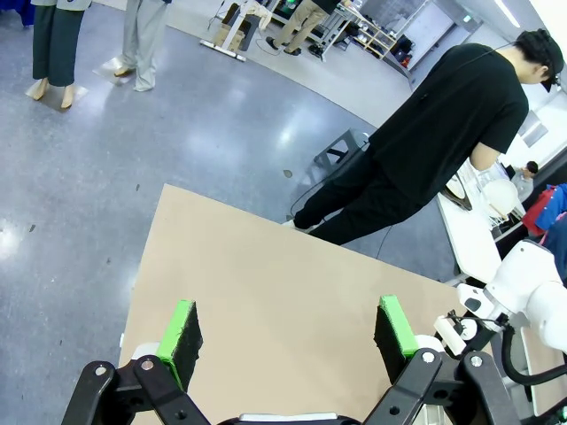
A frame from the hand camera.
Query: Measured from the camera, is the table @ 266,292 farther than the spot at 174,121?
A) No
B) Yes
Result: A) No
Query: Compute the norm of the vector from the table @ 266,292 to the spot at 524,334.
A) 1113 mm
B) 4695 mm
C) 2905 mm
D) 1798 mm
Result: D) 1798 mm
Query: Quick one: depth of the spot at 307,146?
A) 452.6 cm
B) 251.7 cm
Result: B) 251.7 cm
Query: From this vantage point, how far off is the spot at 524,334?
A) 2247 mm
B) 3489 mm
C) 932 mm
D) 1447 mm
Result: D) 1447 mm
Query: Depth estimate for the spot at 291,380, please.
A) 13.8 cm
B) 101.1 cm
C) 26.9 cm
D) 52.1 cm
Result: D) 52.1 cm
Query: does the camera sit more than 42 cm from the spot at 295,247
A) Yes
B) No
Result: A) Yes
